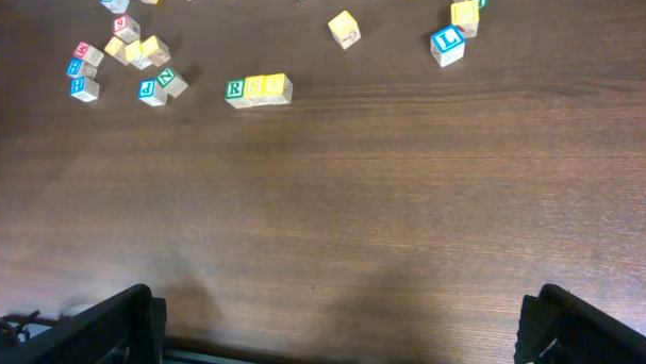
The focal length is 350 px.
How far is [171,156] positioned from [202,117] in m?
0.079

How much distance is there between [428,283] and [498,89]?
0.245 meters

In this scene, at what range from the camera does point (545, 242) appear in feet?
1.181

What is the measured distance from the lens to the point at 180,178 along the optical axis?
1.726 feet

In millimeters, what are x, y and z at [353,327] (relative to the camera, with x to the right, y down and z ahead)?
(36, 168, 399)

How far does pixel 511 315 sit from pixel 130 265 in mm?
510

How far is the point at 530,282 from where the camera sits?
35.6cm

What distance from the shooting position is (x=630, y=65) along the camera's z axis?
376 millimetres

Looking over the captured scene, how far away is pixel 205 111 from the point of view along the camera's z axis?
1.777ft

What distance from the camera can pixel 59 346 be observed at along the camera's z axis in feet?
0.195

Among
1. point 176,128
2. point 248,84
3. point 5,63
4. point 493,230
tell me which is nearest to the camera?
point 493,230

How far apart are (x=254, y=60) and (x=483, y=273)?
43.4 centimetres

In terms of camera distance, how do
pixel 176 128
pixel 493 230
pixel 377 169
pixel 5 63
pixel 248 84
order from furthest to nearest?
pixel 5 63
pixel 176 128
pixel 248 84
pixel 377 169
pixel 493 230

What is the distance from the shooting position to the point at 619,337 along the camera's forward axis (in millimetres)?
64

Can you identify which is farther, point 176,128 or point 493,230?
point 176,128

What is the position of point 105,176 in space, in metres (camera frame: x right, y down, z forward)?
(-0.362, -0.010, 0.573)

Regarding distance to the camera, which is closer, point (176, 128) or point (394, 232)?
point (394, 232)

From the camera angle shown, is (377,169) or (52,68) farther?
(52,68)

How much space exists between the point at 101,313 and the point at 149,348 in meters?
0.020

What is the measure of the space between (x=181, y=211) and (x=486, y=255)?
1.355ft

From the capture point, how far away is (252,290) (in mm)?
448

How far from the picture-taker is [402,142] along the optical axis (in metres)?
0.434

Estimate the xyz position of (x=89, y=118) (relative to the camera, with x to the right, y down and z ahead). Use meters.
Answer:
(-0.421, -0.115, 0.619)
